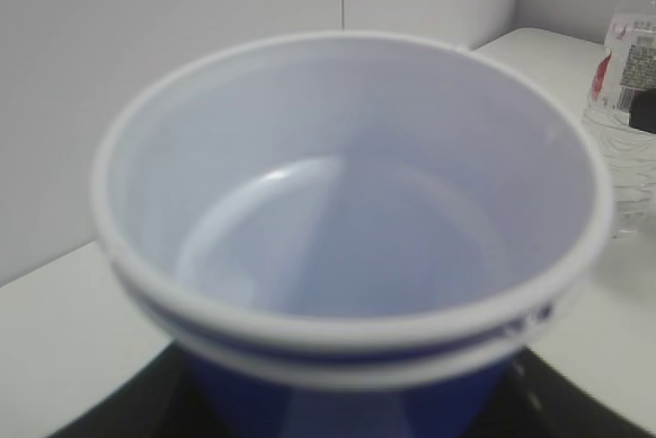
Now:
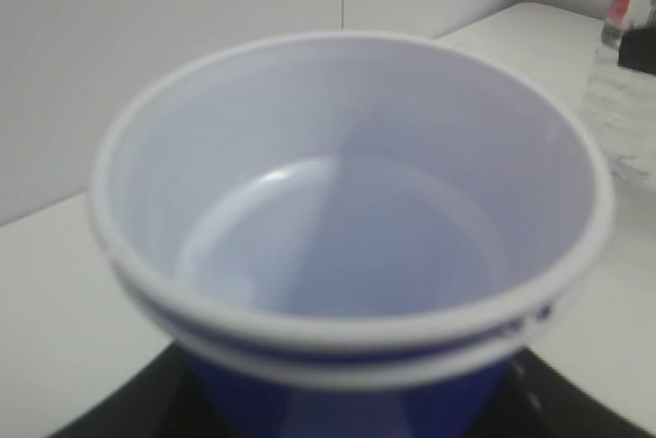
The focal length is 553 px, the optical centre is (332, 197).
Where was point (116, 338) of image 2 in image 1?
hidden
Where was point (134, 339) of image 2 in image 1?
hidden
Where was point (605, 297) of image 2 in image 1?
[603, 327]
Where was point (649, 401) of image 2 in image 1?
out of view
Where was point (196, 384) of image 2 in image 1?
on the gripper
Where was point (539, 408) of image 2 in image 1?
on the gripper
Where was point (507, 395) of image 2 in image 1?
on the gripper
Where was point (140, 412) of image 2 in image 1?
on the gripper
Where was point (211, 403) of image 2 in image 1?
on the gripper
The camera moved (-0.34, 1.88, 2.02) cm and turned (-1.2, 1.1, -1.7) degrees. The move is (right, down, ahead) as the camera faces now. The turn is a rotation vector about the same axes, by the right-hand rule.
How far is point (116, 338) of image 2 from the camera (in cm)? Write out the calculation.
Match in image 1: hidden, so can't triangulate
Depth by eye ~ 29.7 cm
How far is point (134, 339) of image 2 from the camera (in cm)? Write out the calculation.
Match in image 1: hidden, so can't triangulate
Depth by eye ~ 29.7 cm
